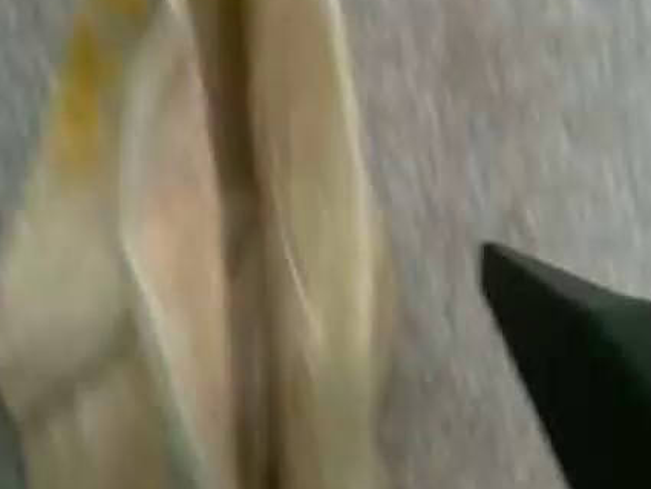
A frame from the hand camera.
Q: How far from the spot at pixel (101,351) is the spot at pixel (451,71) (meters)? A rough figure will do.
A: Straight line: 0.09 m.
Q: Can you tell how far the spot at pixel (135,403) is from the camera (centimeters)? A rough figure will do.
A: 11 cm, roughly.
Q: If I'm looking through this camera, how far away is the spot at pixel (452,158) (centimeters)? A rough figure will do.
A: It's roughly 17 cm from the lens.
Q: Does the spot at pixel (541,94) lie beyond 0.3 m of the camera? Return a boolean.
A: False
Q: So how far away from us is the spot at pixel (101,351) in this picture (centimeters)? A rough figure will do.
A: About 11 cm.
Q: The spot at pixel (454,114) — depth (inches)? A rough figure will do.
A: 7 in.
